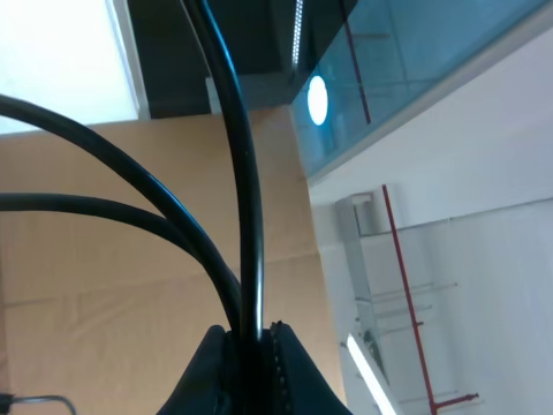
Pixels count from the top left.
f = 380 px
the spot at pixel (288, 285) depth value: 0.978 m
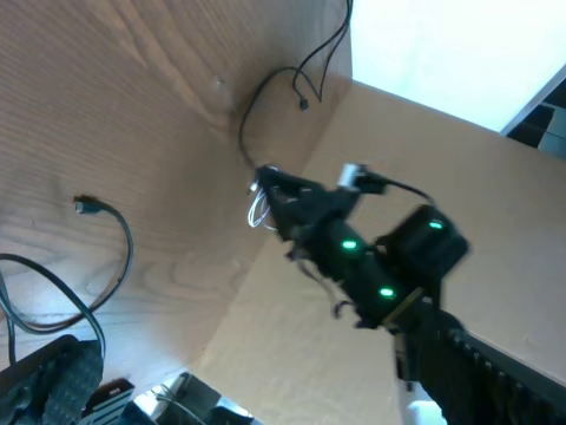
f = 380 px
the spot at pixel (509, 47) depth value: 0.640 m
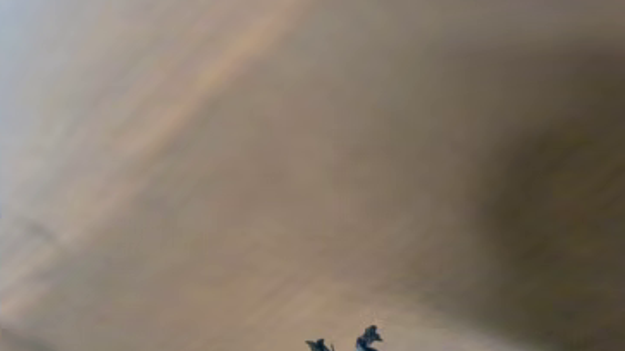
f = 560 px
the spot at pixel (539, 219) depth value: 0.147 m
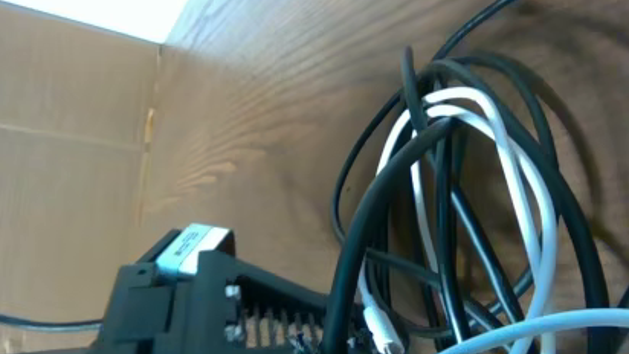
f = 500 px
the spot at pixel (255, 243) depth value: 0.414 m
